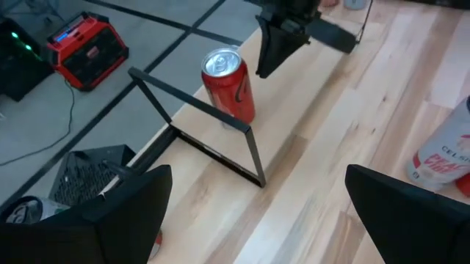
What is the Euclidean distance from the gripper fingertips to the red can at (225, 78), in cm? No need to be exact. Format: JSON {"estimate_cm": 23}
